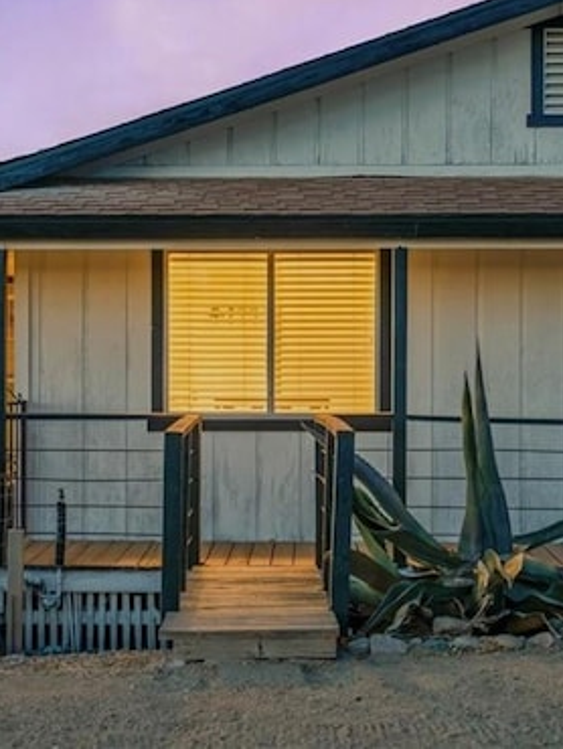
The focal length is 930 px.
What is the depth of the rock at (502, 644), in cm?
538.3
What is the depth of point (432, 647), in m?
5.340
